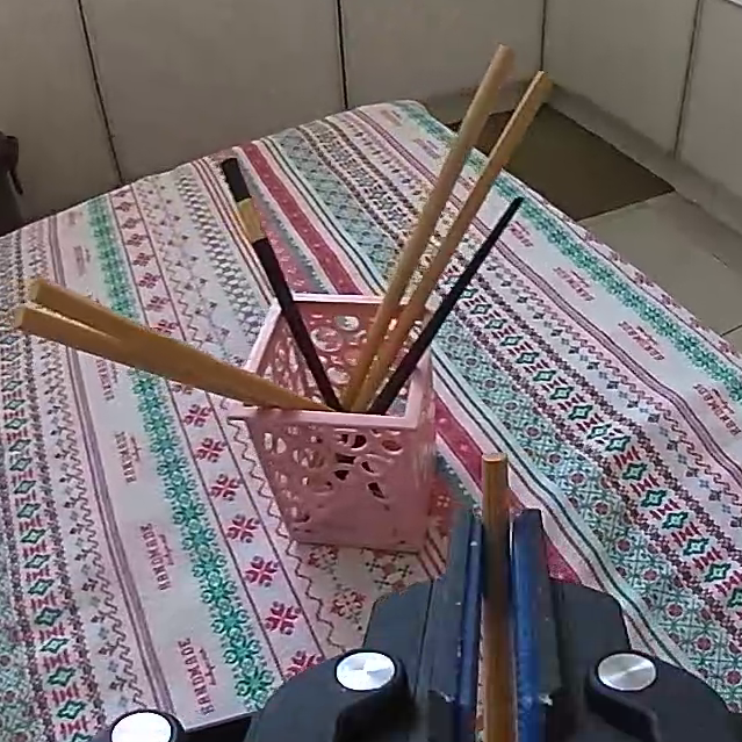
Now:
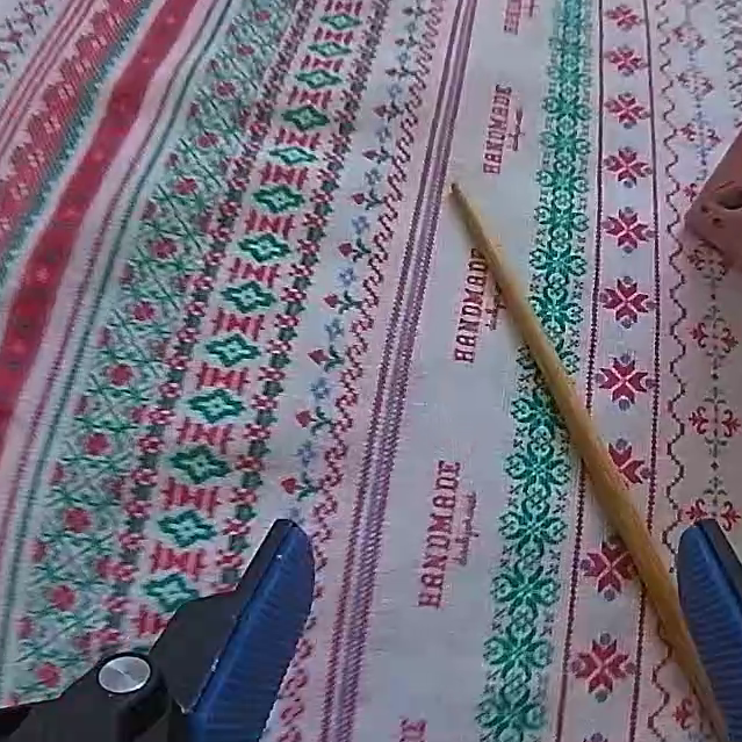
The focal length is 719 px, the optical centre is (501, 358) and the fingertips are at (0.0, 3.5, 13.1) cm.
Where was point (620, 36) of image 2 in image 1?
[200, 432]
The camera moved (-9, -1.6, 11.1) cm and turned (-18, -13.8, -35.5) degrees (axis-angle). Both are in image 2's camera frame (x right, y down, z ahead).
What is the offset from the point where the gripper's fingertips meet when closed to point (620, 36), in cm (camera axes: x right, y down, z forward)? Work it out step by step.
Same point in image 1: (200, 432)
Lens distortion: too large to triangulate
Estimated depth: about 28.2 cm
Right of the camera: about 5.1 cm
Down from the camera: about -13.7 cm
From the fingertips = (right, down, depth) - fingertips = (5.1, -13.7, 28.2) - (0.0, 3.5, 13.1) = (5.1, -17.2, 15.1) cm
Between the fingers? no
